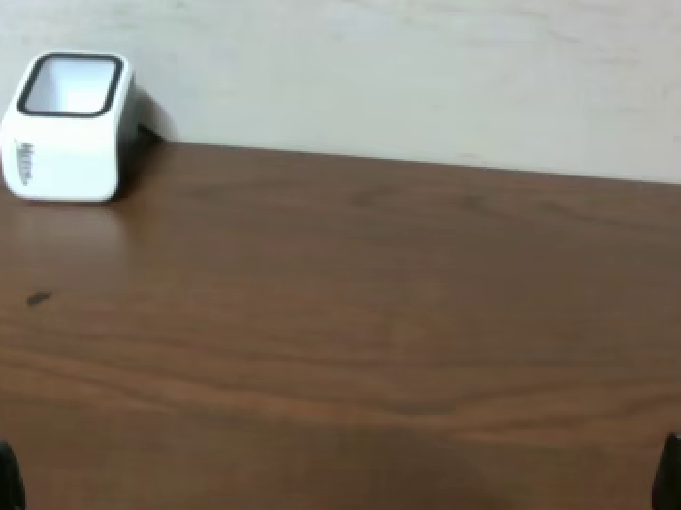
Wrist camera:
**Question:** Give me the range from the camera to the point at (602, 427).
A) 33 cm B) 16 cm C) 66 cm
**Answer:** A)

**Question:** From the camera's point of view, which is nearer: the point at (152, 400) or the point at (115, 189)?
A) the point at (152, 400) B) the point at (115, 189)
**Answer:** A)

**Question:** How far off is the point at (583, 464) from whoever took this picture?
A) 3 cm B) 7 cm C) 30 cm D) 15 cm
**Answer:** C)

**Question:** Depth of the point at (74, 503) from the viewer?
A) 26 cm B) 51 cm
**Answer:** A)

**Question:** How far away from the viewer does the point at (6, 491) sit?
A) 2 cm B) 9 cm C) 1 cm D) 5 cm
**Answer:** B)

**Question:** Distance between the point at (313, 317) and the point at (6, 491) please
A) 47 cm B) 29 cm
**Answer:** B)

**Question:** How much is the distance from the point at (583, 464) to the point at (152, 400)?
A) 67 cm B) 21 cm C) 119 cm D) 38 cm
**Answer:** B)

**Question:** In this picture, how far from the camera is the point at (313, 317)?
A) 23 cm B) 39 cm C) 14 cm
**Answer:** B)

